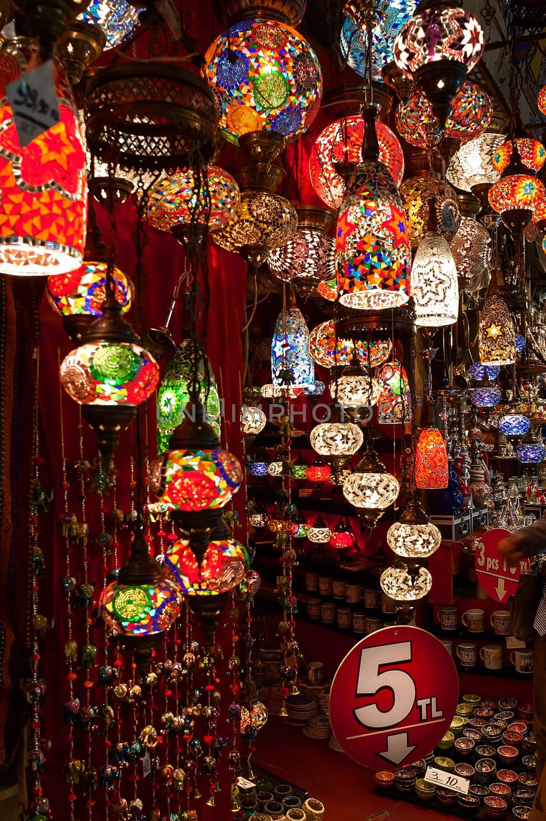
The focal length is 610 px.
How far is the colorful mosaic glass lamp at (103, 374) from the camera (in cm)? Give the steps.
Endpoints: (111, 284), (106, 463)
Real span: about 23.1 cm
Span in pixels = sqrt((111 - 106)^2 + (463 - 284)^2) = 179 px
Depth = focal length * real span / span in pixels = 610 * 23.1 / 179 = 78.7 cm
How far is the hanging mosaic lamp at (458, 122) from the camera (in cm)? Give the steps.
Endpoints: (395, 123), (492, 108)
Real span: about 25.8 cm
Span in pixels = sqrt((492 - 395)^2 + (123 - 108)^2) = 98 px
Depth = focal length * real span / span in pixels = 610 * 25.8 / 98 = 160.6 cm
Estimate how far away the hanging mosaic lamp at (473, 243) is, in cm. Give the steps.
Endpoints: (470, 194), (470, 291)
Real span: about 32.1 cm
Span in pixels = 291 - 194 = 97 px
Depth = focal length * real span / span in pixels = 610 * 32.1 / 97 = 201.9 cm
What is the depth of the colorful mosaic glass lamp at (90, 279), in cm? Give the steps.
Endpoints: (91, 207), (76, 345)
Real span: about 21.4 cm
Span in pixels = sqrt((91 - 76)^2 + (345 - 207)^2) = 139 px
Depth = focal length * real span / span in pixels = 610 * 21.4 / 139 = 93.9 cm
